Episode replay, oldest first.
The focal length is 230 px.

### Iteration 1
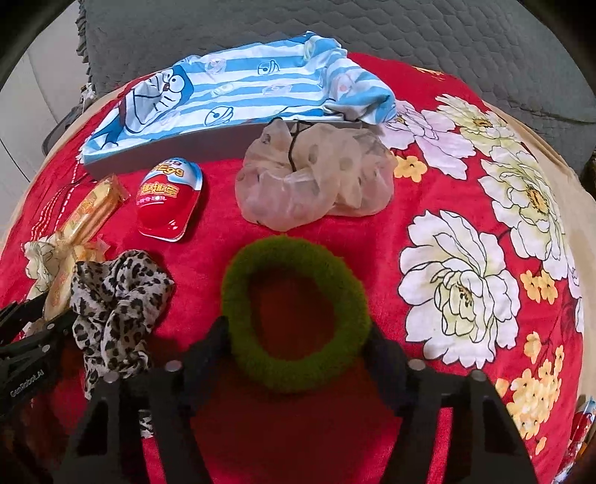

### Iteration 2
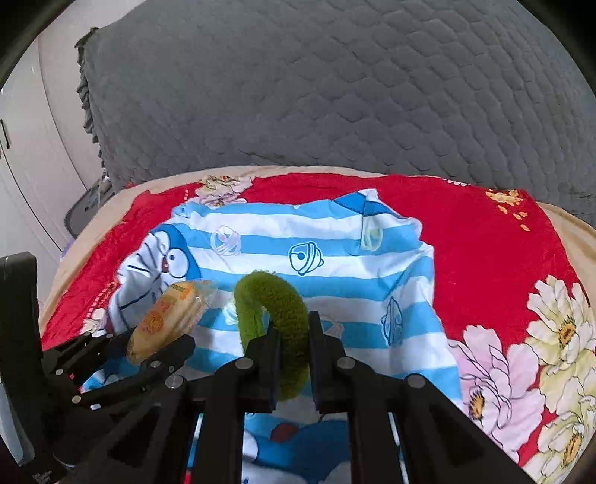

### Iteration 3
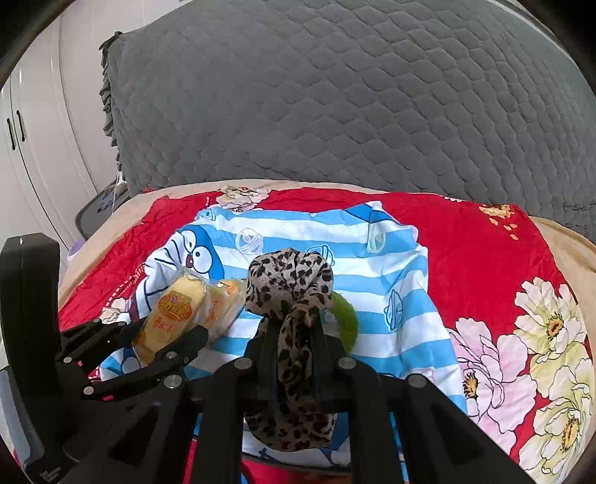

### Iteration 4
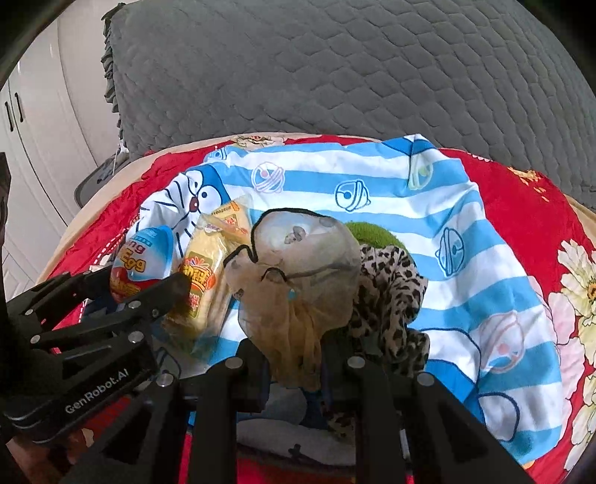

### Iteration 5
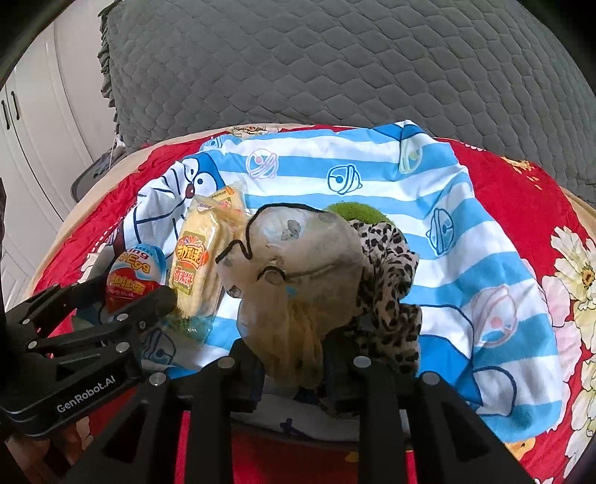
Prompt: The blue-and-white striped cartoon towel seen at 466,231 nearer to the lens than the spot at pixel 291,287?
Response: no

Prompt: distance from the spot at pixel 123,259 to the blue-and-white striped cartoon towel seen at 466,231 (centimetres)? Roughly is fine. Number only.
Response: 24

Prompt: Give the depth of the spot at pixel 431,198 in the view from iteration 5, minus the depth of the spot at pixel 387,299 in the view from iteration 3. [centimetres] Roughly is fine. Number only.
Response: -4

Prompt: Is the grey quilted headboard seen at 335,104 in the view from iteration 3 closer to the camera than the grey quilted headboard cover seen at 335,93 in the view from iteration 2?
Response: no

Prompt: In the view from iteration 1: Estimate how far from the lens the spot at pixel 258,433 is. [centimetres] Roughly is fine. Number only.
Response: 9

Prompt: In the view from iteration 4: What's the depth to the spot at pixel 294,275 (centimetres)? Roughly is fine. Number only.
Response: 9

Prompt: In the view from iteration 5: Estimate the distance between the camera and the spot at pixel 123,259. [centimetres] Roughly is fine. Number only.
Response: 14

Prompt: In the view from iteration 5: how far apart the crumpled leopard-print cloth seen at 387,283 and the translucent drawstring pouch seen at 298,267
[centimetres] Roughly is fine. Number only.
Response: 4

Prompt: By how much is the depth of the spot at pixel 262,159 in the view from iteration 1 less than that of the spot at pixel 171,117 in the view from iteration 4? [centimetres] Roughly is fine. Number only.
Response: 30

